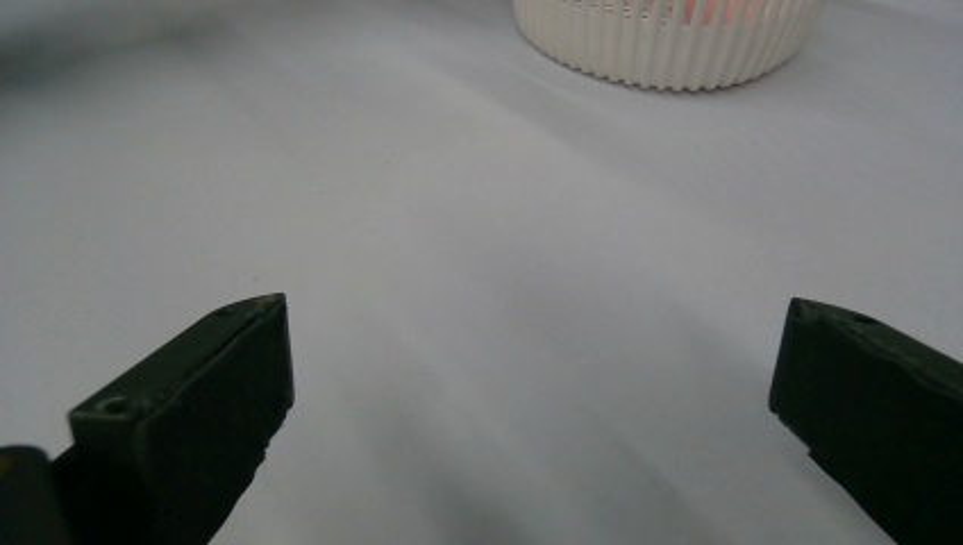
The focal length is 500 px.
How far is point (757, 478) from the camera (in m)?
0.118
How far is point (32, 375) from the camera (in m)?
0.158
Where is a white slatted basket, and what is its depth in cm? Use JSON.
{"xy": [664, 44], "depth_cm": 20.4}
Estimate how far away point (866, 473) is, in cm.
7.1
